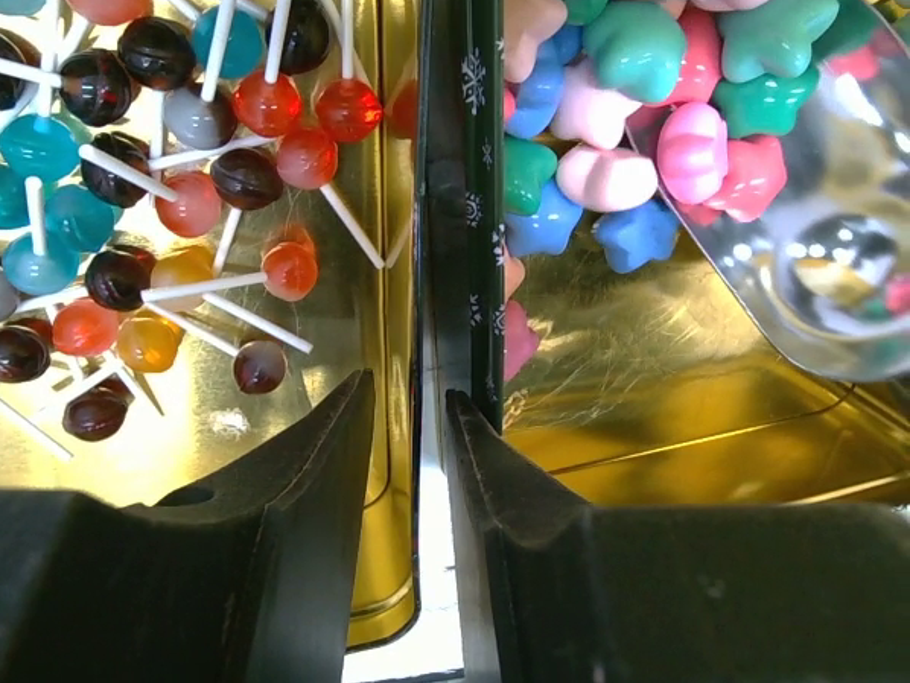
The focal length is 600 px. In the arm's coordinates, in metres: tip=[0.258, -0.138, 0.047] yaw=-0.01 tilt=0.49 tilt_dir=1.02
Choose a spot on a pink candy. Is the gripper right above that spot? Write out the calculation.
Pink candy: pixel (691, 149)
Where the gripper would land: (378, 349)
Error right in the picture ≈ 0.071 m
Error up in the picture ≈ 0.059 m
Picture right, in the arm's axes = (cos(yaw), sin(yaw)) = (cos(-0.01), sin(-0.01)) = (1.000, -0.010)
Picture up, in the arm's axes = (-sin(yaw), cos(yaw)) = (0.010, 1.000)
Move = error right * picture right + error up * picture up = 0.071 * (1.000, -0.010) + 0.059 * (0.010, 1.000) = (0.072, 0.058) m
Target = tip + move = (0.258, -0.138) + (0.072, 0.058) = (0.330, -0.080) m
Distance to move = sqrt(0.072^2 + 0.058^2) = 0.092 m
Lined up (within 0.02 m)? 0.092 >= 0.02, so no
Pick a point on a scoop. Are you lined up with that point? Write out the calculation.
Scoop: pixel (816, 266)
Where the gripper would land: (378, 349)
Error right in the picture ≈ 0.110 m
Error up in the picture ≈ 0.029 m
Picture right, in the arm's axes = (cos(yaw), sin(yaw)) = (cos(-0.01), sin(-0.01)) = (1.000, -0.010)
Picture up, in the arm's axes = (-sin(yaw), cos(yaw)) = (0.010, 1.000)
Move = error right * picture right + error up * picture up = 0.110 * (1.000, -0.010) + 0.029 * (0.010, 1.000) = (0.110, 0.028) m
Target = tip + move = (0.258, -0.138) + (0.110, 0.028) = (0.368, -0.110) m
Distance to move = sqrt(0.110^2 + 0.028^2) = 0.114 m
Lined up (within 0.02 m)? 0.114 >= 0.02, so no
